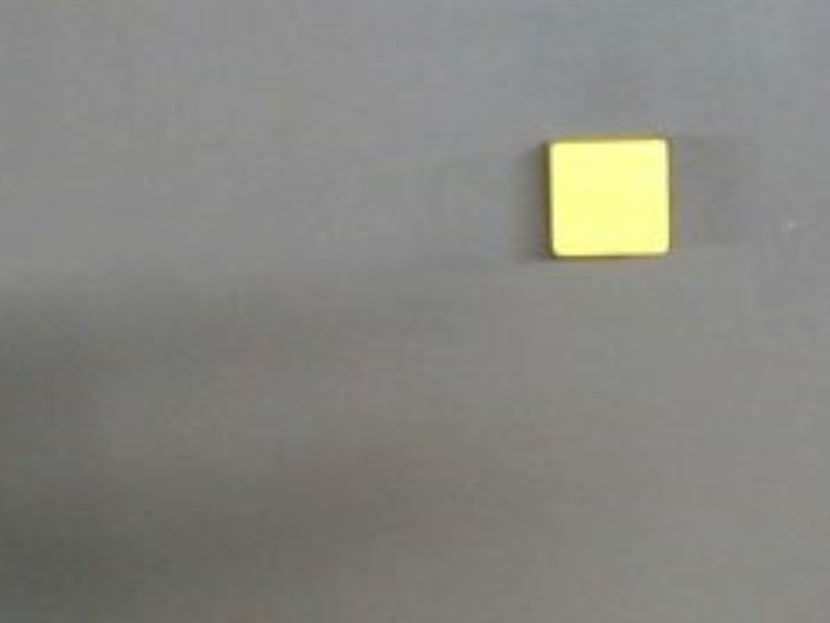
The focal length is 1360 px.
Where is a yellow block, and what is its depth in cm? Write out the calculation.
Location: (607, 180)
Edges: (607, 138), (607, 257)
Size in the image = 257 - 138 = 119 px
True size: about 5.3 cm
Depth = focal length * true size / size in the image = 1360 * 5.3 / 119 = 60.6 cm
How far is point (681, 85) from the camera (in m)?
0.63
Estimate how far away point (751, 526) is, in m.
0.65
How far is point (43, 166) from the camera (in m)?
0.64
